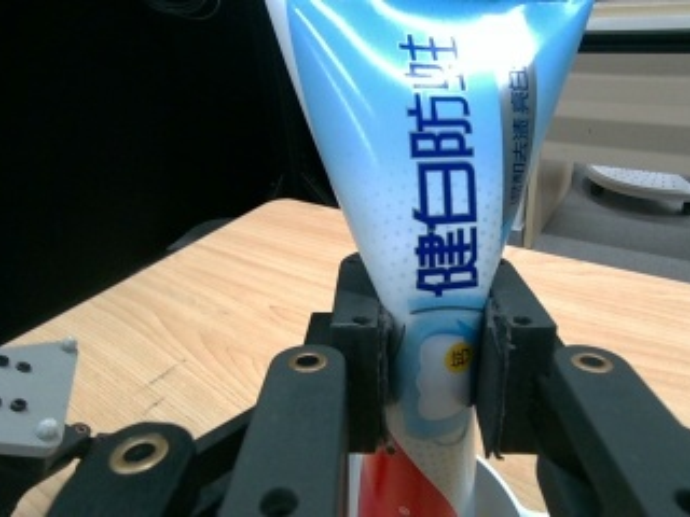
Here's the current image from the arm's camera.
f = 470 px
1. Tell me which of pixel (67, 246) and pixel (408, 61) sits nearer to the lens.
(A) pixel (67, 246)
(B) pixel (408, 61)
(B)
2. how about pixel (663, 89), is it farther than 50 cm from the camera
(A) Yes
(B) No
(A)
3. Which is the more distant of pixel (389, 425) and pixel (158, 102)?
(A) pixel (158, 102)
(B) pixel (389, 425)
(A)
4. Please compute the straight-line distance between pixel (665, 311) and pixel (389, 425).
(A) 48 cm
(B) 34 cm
(B)
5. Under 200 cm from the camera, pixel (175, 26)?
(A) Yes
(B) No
(A)
